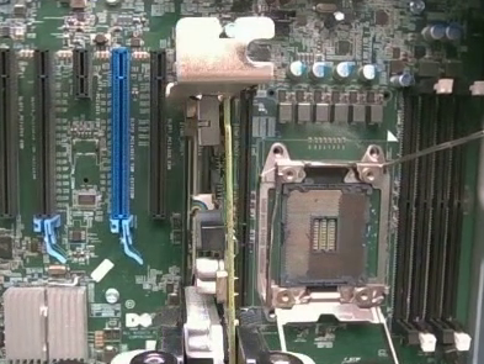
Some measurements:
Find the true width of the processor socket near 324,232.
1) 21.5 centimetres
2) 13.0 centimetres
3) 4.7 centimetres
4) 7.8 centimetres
4)
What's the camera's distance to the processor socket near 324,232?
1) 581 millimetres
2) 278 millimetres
2)
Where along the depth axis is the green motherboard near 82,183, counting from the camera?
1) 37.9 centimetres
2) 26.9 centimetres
2)
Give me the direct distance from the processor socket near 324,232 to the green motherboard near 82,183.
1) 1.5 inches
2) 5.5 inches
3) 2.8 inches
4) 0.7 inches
2)
